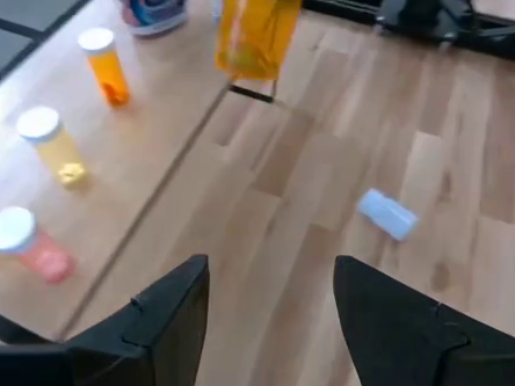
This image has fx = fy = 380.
Zoomed in at the top of this image and scrolling down, which of the yellowish vial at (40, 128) or the pink bottle at (14, 235) comes into view first?
the yellowish vial

Suppose the yellowish vial gets nudged to the right in the picture; would it end up more centred?
yes

Suppose the frame gets spun around a half turn. Would the small white bottle at (390, 216) then be to the left or right of the yellowish vial?
left

Would light from a torch held at the small white bottle at (390, 216) have to travel right or left across the picture to reach the pink bottle at (14, 235)?
left

Suppose a robot drags the pink bottle at (14, 235) a little to the left. Relative to the image, is that away from the centre or toward the centre?
away from the centre

